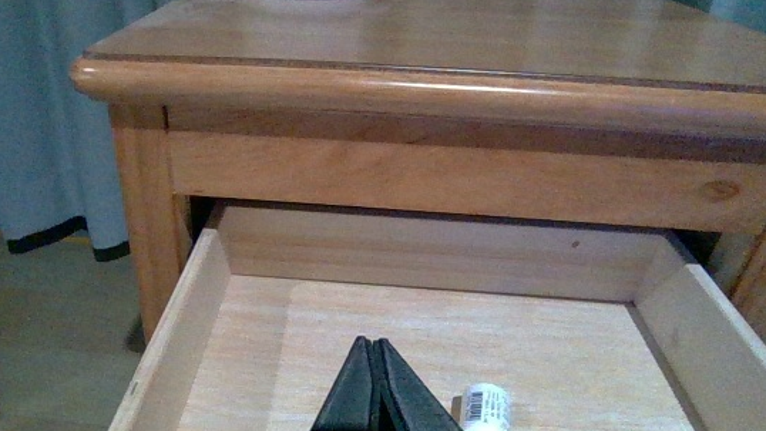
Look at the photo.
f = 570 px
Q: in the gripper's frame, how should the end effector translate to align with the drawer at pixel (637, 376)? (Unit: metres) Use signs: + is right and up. [0.20, -0.19]
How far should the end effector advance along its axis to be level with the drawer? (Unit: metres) 0.19
